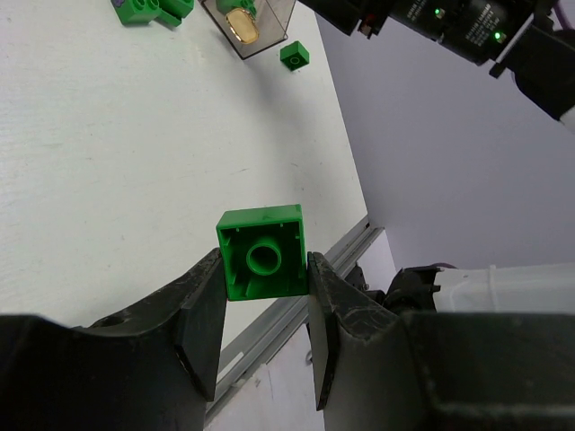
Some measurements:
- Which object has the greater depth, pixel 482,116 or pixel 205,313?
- Pixel 482,116
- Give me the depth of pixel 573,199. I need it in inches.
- 23.3 in
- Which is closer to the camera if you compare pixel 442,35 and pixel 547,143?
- Pixel 442,35
